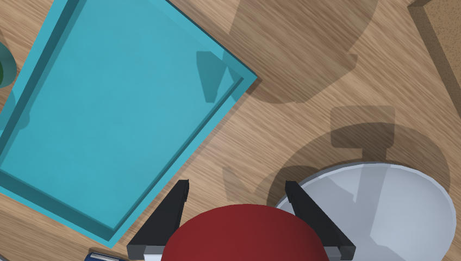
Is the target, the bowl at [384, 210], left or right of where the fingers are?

right

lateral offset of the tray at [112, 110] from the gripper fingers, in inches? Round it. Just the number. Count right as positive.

-4

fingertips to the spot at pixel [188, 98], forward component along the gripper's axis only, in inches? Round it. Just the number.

3

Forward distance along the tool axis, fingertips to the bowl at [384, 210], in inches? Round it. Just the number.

3

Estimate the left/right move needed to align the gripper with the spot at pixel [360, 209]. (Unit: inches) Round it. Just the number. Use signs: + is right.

6

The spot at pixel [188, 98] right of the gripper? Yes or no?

no

